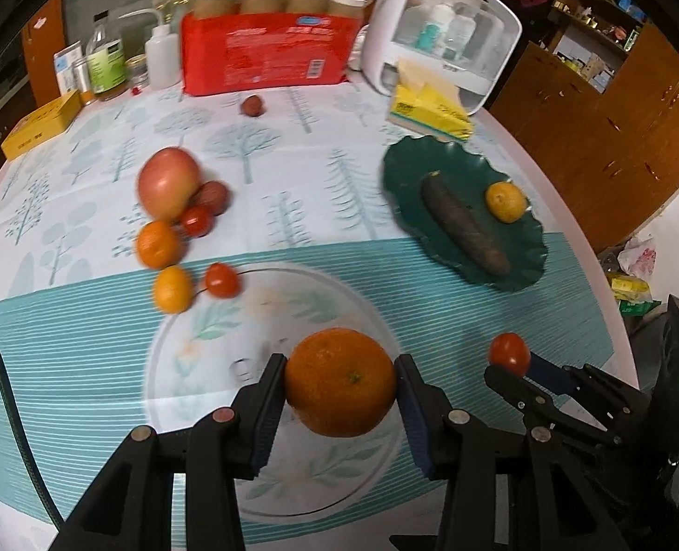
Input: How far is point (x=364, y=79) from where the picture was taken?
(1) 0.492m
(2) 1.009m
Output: 1
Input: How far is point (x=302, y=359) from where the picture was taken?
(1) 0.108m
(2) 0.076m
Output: 1
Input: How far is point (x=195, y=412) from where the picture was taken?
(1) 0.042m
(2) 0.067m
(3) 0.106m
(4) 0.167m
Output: 4
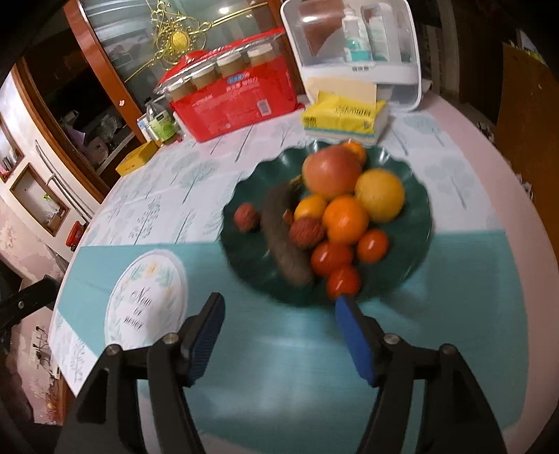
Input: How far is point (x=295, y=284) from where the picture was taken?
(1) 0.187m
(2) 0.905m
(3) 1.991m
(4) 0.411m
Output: 1
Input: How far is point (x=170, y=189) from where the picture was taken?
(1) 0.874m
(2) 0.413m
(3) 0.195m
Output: 2
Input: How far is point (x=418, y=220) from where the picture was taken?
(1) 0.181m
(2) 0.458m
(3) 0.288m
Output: 1
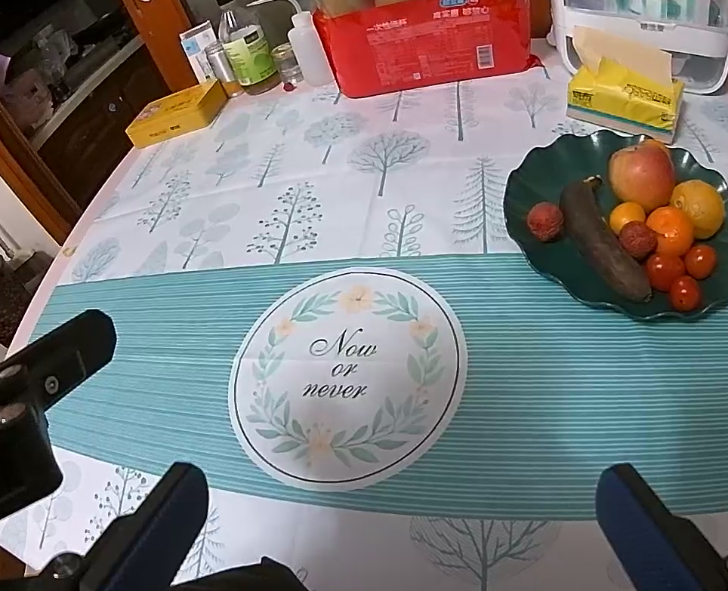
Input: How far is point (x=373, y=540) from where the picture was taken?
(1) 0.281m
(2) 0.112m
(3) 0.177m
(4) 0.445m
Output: 1
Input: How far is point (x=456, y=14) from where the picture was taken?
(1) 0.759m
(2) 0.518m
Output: 2
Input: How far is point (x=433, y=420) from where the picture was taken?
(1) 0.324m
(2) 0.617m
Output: 1
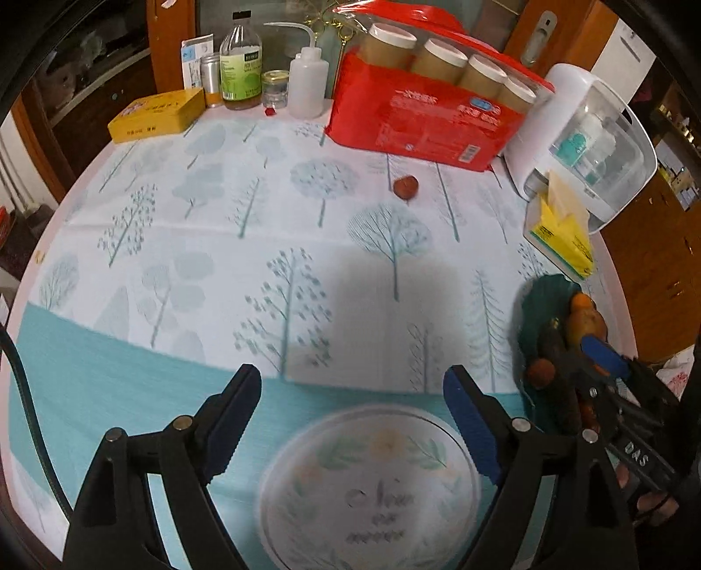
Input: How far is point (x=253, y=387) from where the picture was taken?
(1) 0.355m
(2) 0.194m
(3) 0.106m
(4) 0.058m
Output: 3
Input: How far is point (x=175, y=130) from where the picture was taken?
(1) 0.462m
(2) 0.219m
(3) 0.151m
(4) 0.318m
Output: 4
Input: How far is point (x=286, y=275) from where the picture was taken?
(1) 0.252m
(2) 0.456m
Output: 1
